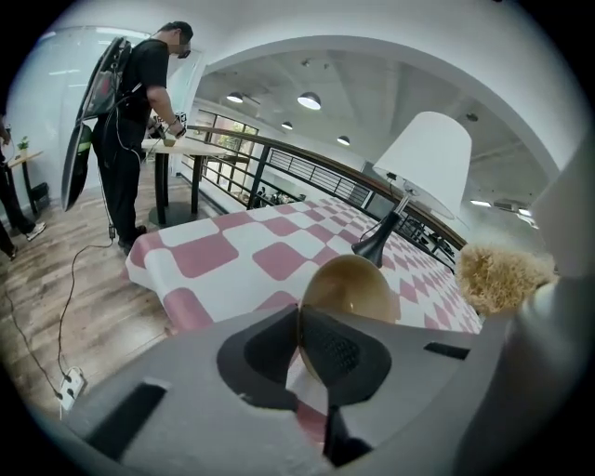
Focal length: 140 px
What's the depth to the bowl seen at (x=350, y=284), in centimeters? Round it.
14 centimetres
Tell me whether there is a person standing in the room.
Yes, a person in dark clothes is standing on the left.
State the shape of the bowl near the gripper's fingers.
The bowl is round.
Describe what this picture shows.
A gripper is at a tan bowl by a surface with a checkered cloth and a lamp, while a person wearing a large pack works at a small table in the background.
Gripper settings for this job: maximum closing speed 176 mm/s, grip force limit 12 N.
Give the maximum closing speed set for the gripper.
176 mm/s
